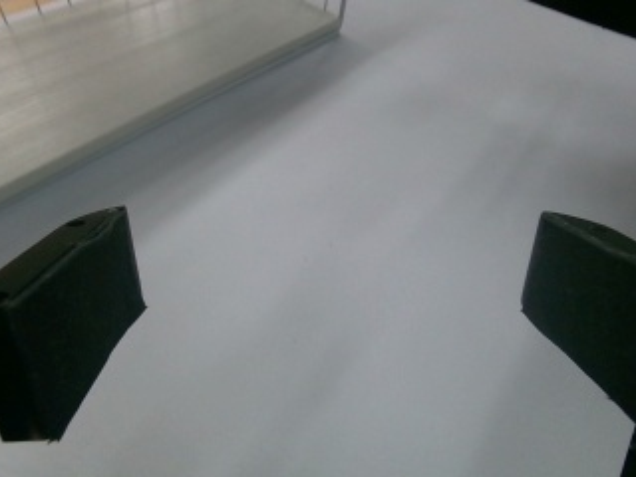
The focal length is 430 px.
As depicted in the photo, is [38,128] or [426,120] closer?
[38,128]

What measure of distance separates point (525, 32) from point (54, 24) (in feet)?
1.397

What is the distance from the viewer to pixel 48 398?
2.50 inches

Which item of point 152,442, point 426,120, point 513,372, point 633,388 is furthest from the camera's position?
point 426,120

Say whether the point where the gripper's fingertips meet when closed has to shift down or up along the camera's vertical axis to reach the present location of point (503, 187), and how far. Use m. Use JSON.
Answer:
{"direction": "up", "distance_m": 0.036}

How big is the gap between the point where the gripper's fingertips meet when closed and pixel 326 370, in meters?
0.103

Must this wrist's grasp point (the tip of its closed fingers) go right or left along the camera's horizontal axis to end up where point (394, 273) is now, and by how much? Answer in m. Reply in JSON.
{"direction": "right", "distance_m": 0.036}

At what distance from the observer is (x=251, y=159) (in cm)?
27.7

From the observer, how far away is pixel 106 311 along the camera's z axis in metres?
0.079

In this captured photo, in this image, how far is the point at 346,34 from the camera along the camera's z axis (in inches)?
15.39

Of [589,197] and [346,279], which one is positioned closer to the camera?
[346,279]

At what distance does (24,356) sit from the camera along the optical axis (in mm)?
59

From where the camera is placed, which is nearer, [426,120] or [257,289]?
[257,289]

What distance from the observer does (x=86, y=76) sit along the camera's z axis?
0.941ft

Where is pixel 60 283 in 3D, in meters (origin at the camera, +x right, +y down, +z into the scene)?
(-0.041, 0.007, 0.067)

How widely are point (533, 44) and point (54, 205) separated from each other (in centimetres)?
43.6

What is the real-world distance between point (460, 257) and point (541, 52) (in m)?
0.282

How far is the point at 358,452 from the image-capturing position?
0.177m

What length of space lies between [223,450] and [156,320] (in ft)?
0.219

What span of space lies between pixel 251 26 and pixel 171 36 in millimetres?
66

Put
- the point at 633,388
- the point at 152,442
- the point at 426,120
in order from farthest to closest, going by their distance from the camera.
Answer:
the point at 426,120
the point at 152,442
the point at 633,388

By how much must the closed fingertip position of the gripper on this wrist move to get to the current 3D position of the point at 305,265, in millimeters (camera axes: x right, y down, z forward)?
(-13, 12, 120)

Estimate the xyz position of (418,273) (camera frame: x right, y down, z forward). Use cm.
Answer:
(5.5, 1.9, 23.9)

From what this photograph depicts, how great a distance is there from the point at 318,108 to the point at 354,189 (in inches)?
3.31

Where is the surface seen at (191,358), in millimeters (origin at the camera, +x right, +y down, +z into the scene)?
(-57, 54, 191)

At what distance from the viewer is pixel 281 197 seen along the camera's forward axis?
0.260 m

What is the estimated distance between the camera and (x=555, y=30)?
0.445 metres
